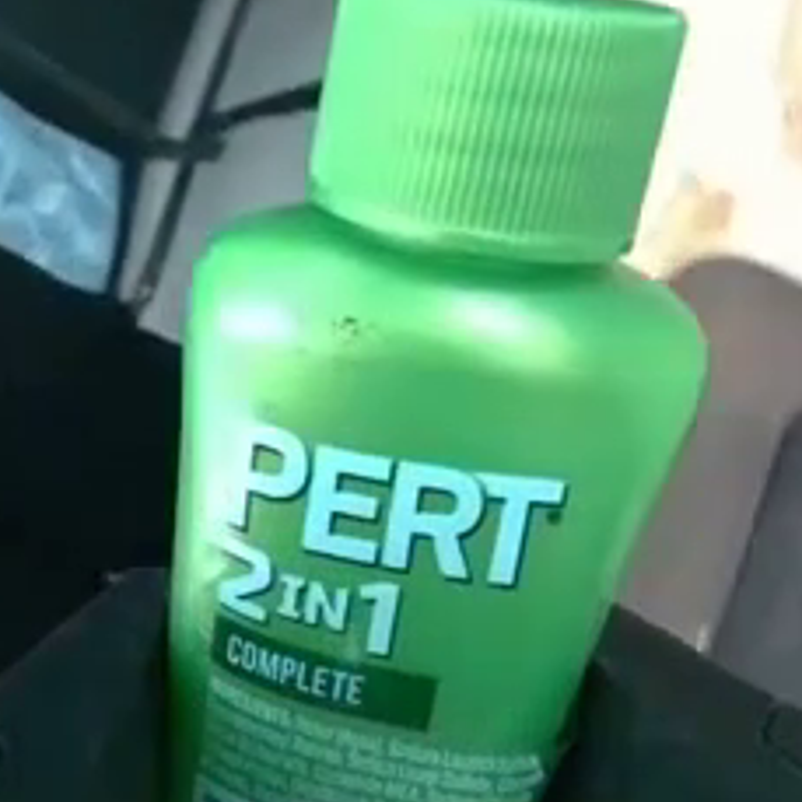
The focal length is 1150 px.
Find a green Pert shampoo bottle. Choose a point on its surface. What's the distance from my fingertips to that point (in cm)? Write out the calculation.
Where the fingertips would meet: at (353, 631), depth ~ 10.9 cm
Green Pert shampoo bottle: at (446, 369), depth ~ 6.9 cm
Ahead = object depth - fingertip depth = 6.9 - 10.9 = -4.0 cm
Right of the fingertips ~ 0.2 cm
Down from the fingertips ~ -2.3 cm
Total distance = sqrt(ahead**2 + right**2 + down**2) = sqrt((-4.0)**2 + 0.2**2 + (-2.3)**2) = 4.6 cm
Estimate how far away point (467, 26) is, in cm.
6.6
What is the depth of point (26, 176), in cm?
227.1
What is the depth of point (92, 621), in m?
0.092
